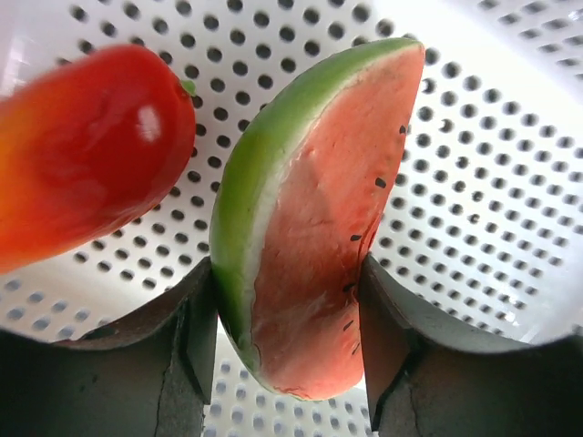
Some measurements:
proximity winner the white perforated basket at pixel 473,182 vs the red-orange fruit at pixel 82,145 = The red-orange fruit.
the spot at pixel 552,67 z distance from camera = 15.7cm.
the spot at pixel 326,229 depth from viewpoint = 11.4cm.
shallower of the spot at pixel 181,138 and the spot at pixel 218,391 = The spot at pixel 181,138.
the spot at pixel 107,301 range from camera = 17.9cm.
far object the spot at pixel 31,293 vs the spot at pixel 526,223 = The spot at pixel 526,223.
